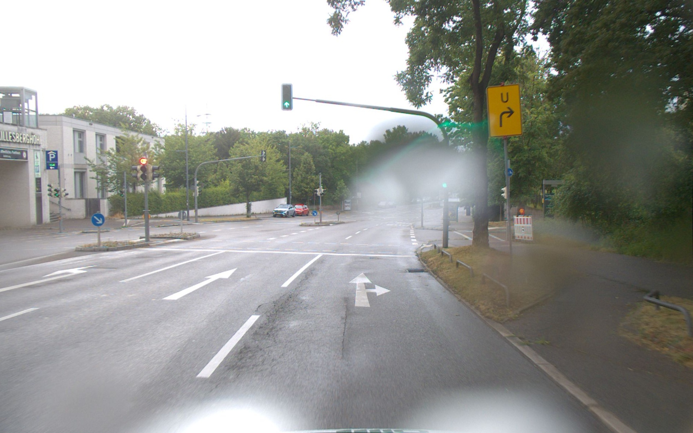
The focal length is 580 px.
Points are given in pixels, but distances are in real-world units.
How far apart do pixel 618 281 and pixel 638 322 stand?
4586 mm

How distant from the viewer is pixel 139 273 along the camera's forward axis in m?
13.2

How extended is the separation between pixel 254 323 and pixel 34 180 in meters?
43.3

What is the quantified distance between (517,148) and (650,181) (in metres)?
28.2

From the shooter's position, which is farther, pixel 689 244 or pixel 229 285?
pixel 689 244

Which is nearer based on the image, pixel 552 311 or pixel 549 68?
pixel 552 311

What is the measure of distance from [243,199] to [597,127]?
200 ft

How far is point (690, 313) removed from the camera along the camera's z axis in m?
7.50

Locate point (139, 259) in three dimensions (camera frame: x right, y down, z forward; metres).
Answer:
(-6.04, 1.25, 16.60)

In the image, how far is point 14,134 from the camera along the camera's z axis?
137 ft

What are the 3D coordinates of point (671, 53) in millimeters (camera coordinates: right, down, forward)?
(5419, -2572, 9892)

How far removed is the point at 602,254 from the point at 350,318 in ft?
37.9

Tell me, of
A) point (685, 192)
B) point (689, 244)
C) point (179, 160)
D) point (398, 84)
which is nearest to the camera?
point (689, 244)

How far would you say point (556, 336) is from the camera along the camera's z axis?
7167 millimetres

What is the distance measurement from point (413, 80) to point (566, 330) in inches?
589

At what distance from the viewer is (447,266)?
14.3 meters

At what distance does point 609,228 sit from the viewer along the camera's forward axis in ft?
67.6

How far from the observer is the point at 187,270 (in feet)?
46.1

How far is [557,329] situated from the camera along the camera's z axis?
754 cm

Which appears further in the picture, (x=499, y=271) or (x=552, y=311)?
(x=499, y=271)

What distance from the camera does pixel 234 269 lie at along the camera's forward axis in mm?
14618

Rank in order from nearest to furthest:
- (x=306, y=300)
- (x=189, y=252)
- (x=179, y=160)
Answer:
(x=306, y=300), (x=189, y=252), (x=179, y=160)

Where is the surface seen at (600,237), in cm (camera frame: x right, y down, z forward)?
(880, 84, 2065)
